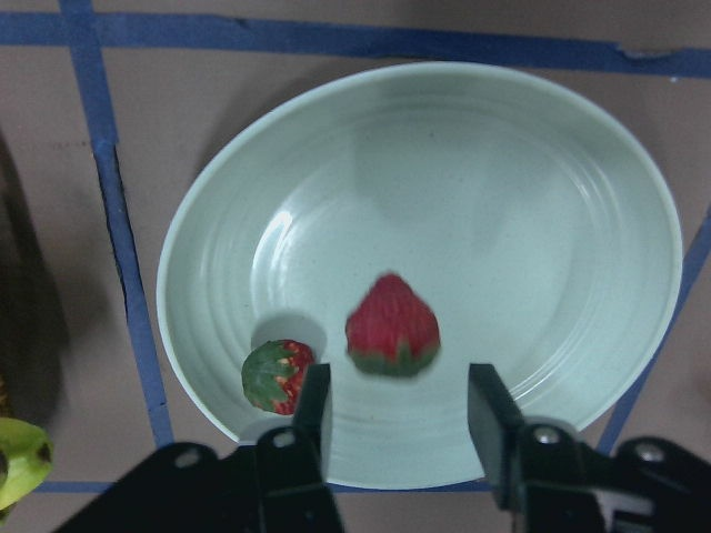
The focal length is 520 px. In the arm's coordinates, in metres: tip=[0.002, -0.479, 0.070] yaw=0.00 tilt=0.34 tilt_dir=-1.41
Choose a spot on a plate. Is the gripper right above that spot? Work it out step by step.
Plate: at (480, 182)
Going straight down, the gripper lands at: (386, 283)
Offset right in the image ≈ 0.035 m
Offset up in the image ≈ 0.042 m
Image right, in the arm's axes = (cos(yaw), sin(yaw)) = (cos(0.00), sin(0.00)) = (1.000, 0.000)
Image up, in the arm's axes = (-sin(yaw), cos(yaw)) = (0.000, 1.000)
Move = offset right × image right + offset up × image up = 0.035 × (1.000, 0.000) + 0.042 × (0.000, 1.000) = (0.035, 0.042) m
Target = tip + move = (0.002, -0.479) + (0.035, 0.042) = (0.037, -0.437) m
Length of the move = √(0.035² + 0.042²) = 0.055 m
Lined up (within 0.02 m)? 0.055 ≥ 0.02, so no
